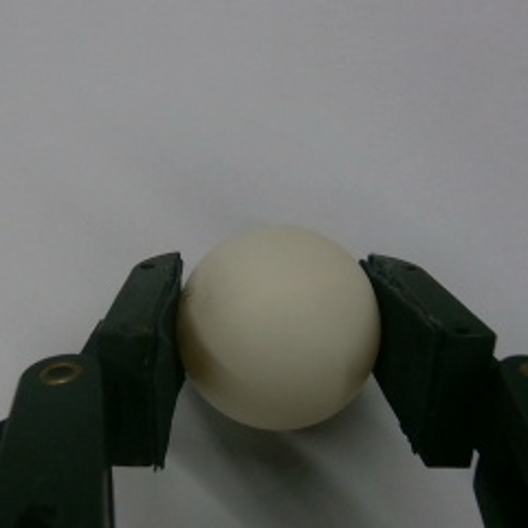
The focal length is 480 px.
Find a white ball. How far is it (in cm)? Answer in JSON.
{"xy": [278, 324], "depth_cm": 7.4}
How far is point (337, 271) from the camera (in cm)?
8.0
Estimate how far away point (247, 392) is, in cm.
7.5
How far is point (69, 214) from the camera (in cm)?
13.1
